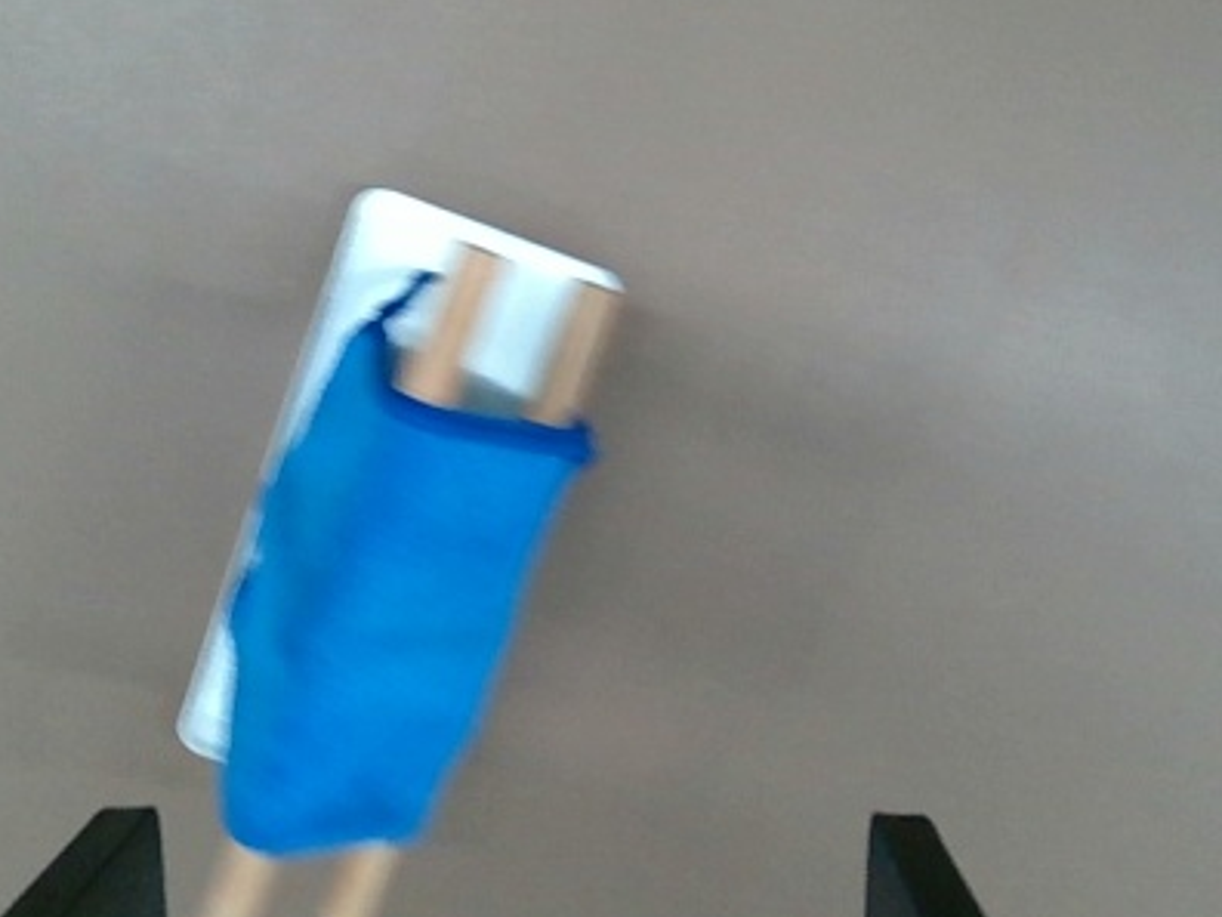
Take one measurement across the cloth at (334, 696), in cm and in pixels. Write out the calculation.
Actual size ~ 15.1 cm
Opposite edges: (268, 852), (455, 411)
Apparent size = sqrt((455 - 268)**2 + (852 - 411)**2) = 479 px
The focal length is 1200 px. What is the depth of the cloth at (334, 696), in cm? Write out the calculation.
Distance from the camera = focal length * actual size / apparent size = 1200 * 15.1 / 479 = 37.8 cm
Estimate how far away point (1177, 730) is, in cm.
58.7
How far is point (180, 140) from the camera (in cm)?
44.5
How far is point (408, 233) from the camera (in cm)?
45.9
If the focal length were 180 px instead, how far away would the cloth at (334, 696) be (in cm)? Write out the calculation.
Distance from the camera = focal length * actual size / apparent size = 180 * 15.1 / 479 = 5.7 cm
